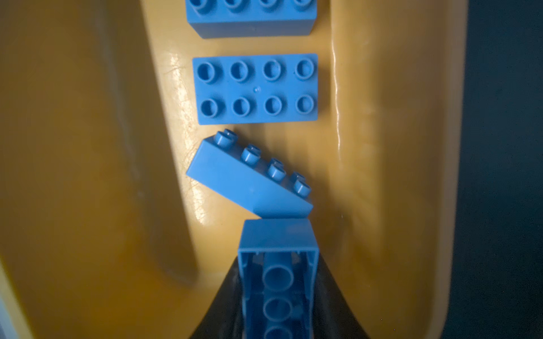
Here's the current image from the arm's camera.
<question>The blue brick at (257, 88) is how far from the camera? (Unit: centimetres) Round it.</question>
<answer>10 centimetres</answer>
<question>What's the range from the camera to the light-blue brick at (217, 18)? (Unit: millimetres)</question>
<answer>91 millimetres</answer>
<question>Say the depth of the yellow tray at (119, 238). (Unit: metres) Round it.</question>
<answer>0.11 metres</answer>
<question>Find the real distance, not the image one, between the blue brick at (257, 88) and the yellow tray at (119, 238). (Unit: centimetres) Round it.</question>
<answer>11 centimetres</answer>
